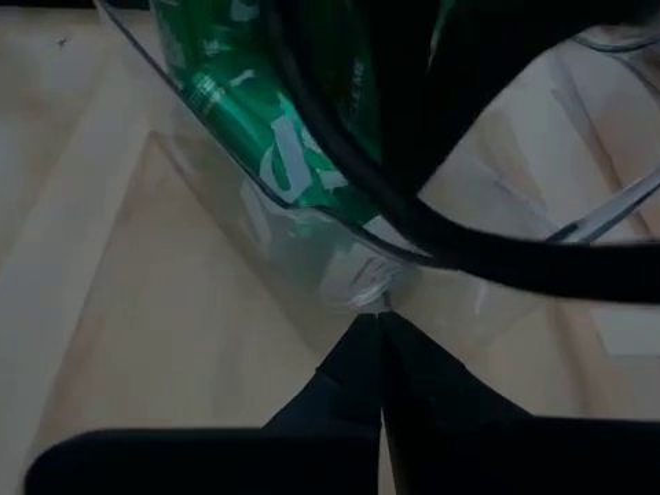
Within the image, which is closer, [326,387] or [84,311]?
[326,387]

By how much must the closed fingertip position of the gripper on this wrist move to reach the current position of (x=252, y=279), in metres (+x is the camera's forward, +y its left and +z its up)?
(0.102, 0.047, 0.004)

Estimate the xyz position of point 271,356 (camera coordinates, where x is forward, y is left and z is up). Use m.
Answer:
(0.187, 0.024, -0.046)

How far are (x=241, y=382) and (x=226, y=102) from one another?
0.111 metres

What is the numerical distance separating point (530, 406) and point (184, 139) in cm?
23.2

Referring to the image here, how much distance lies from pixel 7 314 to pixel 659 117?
395 millimetres

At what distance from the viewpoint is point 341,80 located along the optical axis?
0.109 metres

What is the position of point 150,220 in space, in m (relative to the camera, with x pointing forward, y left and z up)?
(0.231, 0.093, 0.014)

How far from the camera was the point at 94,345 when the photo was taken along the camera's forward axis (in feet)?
0.616

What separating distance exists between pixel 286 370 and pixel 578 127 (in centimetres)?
24.5

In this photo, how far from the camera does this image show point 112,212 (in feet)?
0.767

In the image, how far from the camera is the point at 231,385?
0.179 meters

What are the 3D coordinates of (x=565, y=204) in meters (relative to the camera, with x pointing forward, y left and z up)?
(0.246, -0.130, 0.024)

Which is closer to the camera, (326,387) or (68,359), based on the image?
(326,387)

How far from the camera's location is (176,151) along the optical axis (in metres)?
0.264

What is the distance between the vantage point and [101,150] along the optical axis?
26.4 cm

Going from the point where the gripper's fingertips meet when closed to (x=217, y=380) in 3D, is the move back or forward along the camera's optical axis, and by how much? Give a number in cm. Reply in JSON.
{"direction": "forward", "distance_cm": 7.1}

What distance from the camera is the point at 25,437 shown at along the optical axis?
164mm

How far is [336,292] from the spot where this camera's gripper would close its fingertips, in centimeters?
9.7

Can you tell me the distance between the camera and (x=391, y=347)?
0.083 meters

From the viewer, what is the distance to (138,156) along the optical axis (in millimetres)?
262

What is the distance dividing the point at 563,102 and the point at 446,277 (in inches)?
7.06

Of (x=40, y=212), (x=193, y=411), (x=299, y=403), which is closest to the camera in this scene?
(x=299, y=403)

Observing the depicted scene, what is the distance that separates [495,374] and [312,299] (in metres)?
0.084

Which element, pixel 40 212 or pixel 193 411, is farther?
pixel 40 212

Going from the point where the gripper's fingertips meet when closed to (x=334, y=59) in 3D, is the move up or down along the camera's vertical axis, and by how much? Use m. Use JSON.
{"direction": "up", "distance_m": 0.063}

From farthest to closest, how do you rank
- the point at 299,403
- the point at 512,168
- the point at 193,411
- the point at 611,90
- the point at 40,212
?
the point at 611,90
the point at 512,168
the point at 40,212
the point at 193,411
the point at 299,403
